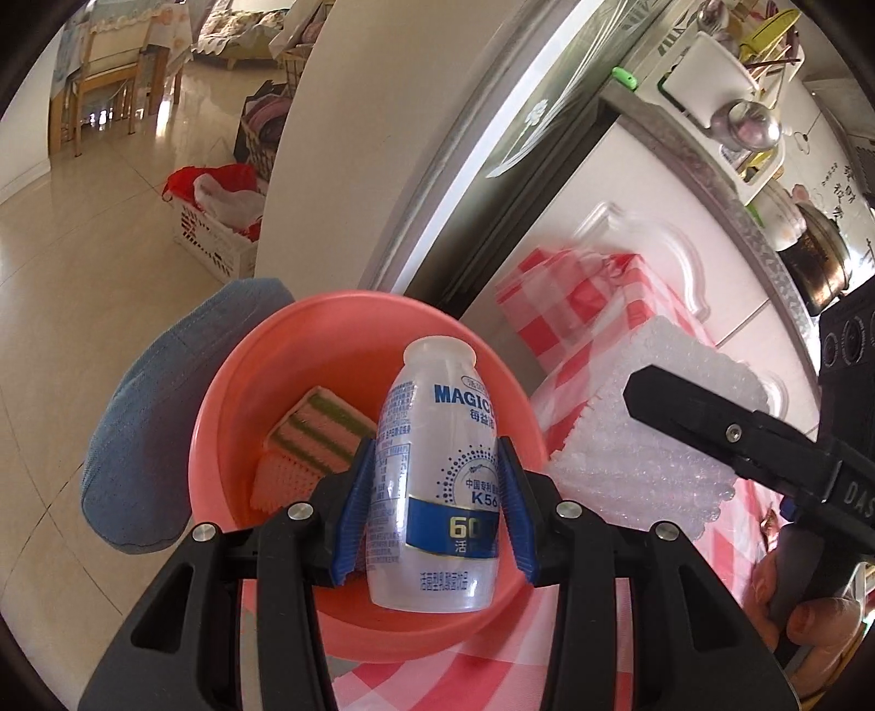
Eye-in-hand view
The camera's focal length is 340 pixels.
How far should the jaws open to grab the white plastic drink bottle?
Maybe 3.7 cm.
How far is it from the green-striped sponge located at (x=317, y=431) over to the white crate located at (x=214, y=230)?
Around 69.1 cm.
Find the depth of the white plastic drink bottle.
About 8.8 cm from the camera.
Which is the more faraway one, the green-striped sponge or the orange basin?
The farther one is the green-striped sponge.
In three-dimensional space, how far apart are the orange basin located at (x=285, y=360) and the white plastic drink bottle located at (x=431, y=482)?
Just about 16.1 cm.
